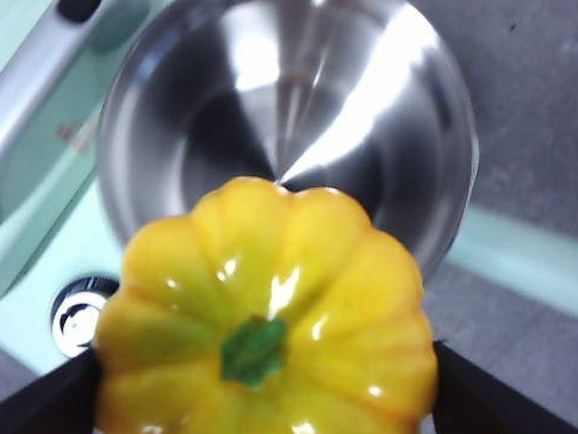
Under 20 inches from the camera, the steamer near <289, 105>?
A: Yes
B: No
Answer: A: Yes
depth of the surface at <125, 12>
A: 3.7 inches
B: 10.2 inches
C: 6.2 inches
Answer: B: 10.2 inches
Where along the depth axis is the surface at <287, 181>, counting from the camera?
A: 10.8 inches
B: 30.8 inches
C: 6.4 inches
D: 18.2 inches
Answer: A: 10.8 inches
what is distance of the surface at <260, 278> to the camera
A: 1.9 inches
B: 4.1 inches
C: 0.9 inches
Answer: B: 4.1 inches
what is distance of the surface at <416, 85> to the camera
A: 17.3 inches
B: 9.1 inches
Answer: B: 9.1 inches
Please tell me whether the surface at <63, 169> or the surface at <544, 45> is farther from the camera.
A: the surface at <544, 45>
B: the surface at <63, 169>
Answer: A: the surface at <544, 45>
